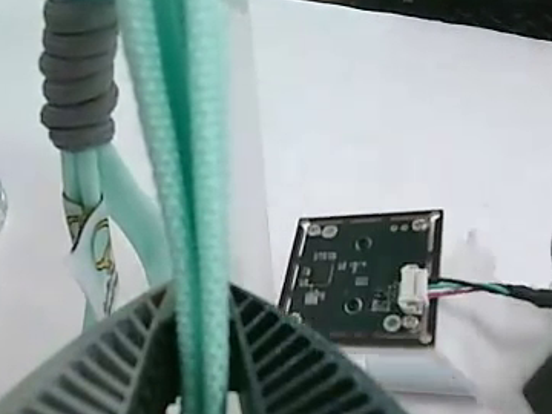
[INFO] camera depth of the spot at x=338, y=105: 42.9 cm
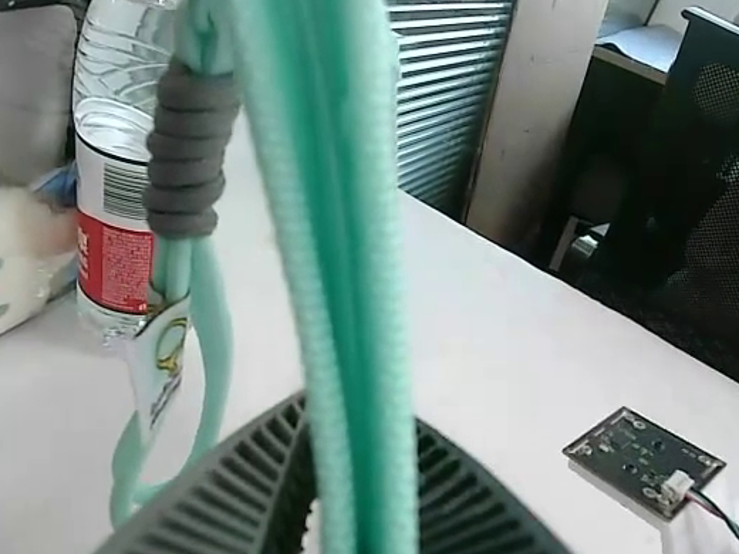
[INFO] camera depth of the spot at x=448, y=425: 37.0 cm
